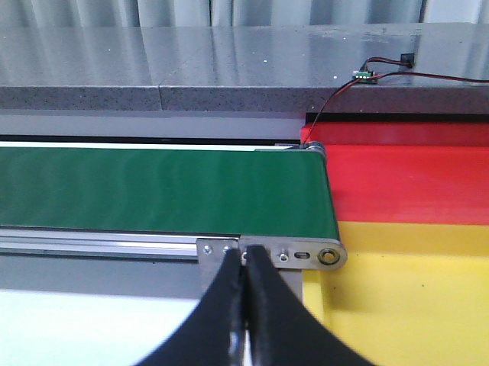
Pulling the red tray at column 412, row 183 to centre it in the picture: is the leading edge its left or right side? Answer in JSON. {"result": "left"}
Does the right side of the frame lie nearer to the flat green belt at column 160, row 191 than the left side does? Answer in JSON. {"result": "no"}
